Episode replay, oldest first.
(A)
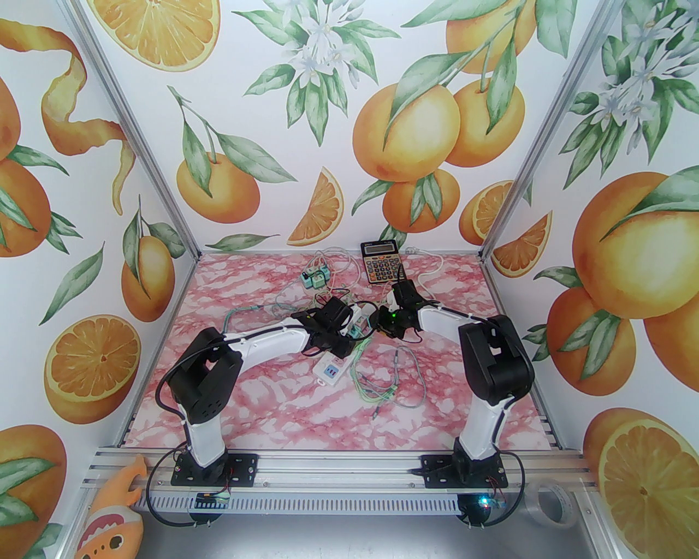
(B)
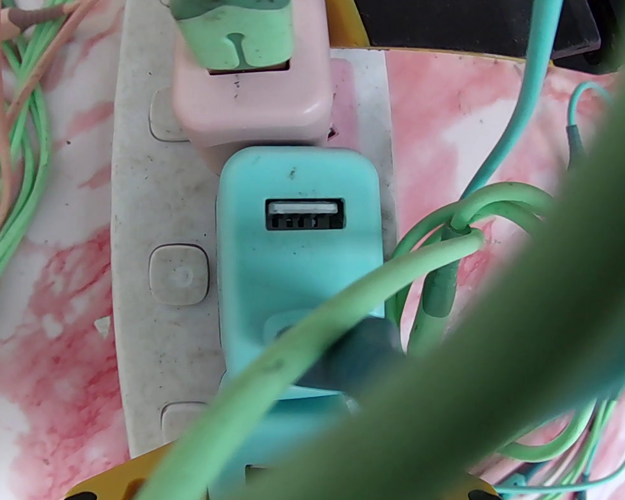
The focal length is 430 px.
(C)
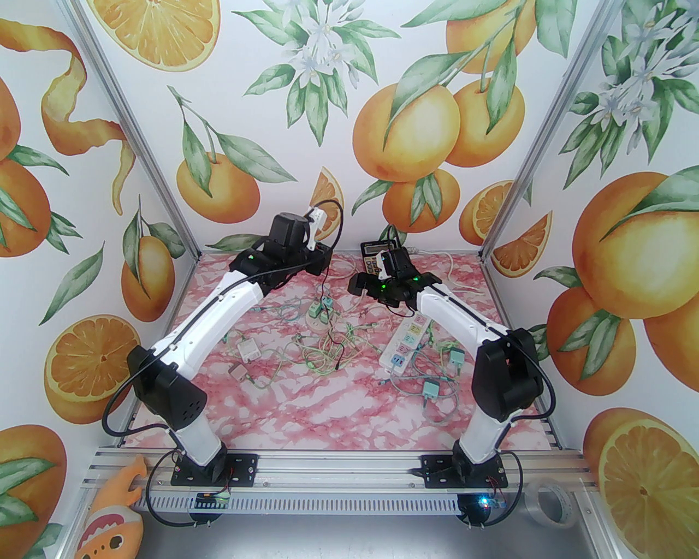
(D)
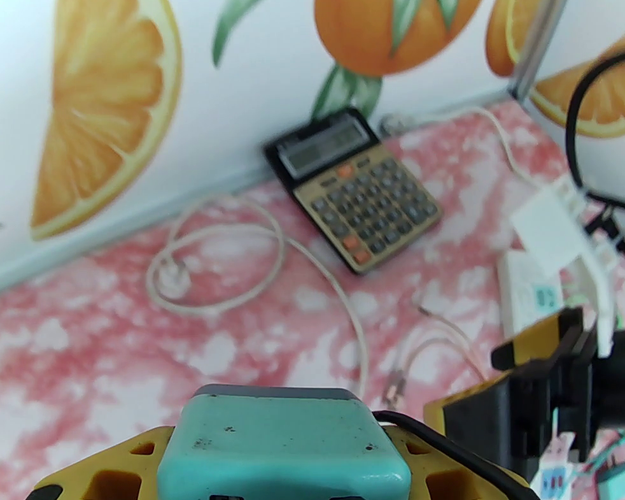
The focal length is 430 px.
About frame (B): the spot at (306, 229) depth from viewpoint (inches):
2.5
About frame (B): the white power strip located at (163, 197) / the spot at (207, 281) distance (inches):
0.9
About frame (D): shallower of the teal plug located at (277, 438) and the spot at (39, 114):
teal plug located at (277, 438)
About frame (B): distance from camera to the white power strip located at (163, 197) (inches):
4.0
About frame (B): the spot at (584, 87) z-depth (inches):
6.7
